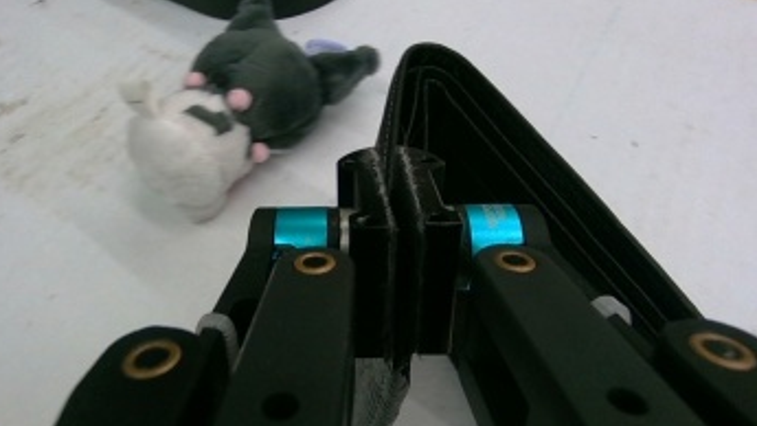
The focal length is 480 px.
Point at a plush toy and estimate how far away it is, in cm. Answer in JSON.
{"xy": [260, 84], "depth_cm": 21.9}
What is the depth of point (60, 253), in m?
0.230
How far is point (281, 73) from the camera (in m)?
0.224
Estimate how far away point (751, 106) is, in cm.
25.9
